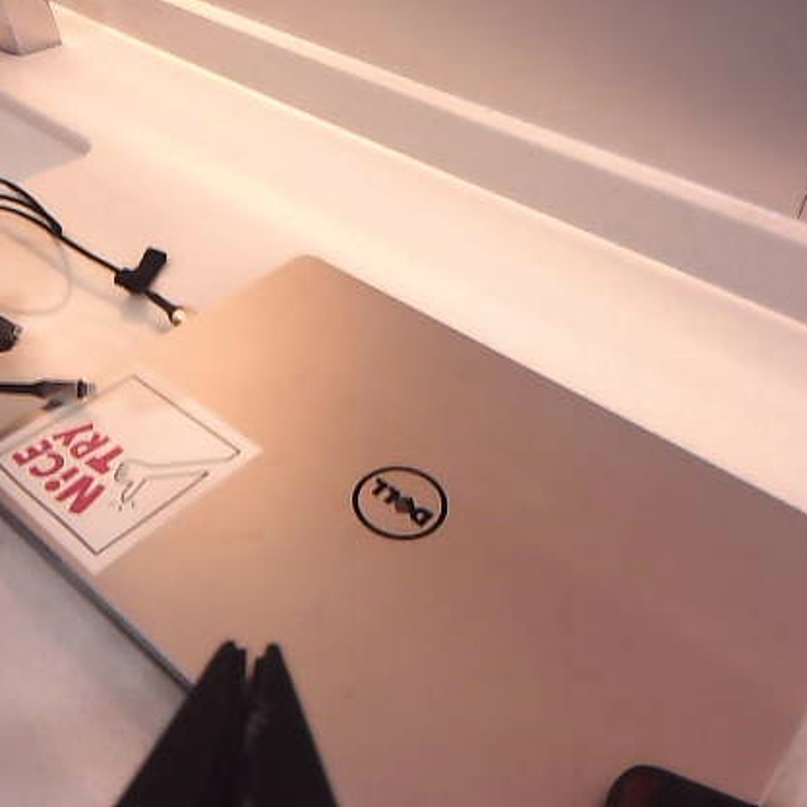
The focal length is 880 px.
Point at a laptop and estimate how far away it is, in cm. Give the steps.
Pixel: (521, 602)
Edge pixels: (84, 402), (777, 765)
Size in pixels = √((777 - 84)² + (765 - 402)²) = 782 px
Real size ≈ 30.9 cm
Depth = focal length · real size / size in pixels = 880 · 30.9 / 782 = 34.8 cm
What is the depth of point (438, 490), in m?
0.376
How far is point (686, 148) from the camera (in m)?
0.521
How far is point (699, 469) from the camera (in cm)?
39.0
